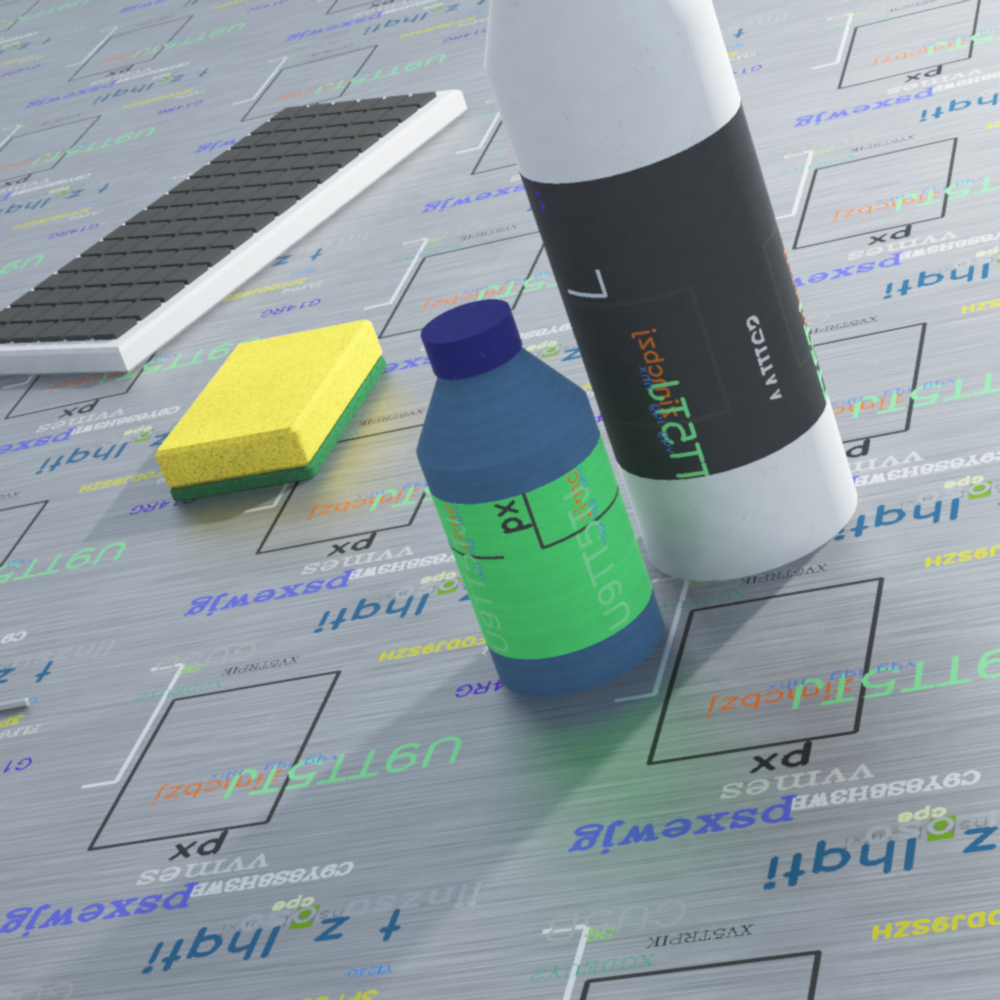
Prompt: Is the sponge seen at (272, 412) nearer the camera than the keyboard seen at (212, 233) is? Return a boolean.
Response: True

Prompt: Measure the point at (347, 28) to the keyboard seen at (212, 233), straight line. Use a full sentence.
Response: Going straight from the point at (347, 28) to the keyboard seen at (212, 233) covers 15.4 inches.

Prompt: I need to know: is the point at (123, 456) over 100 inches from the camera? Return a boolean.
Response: False

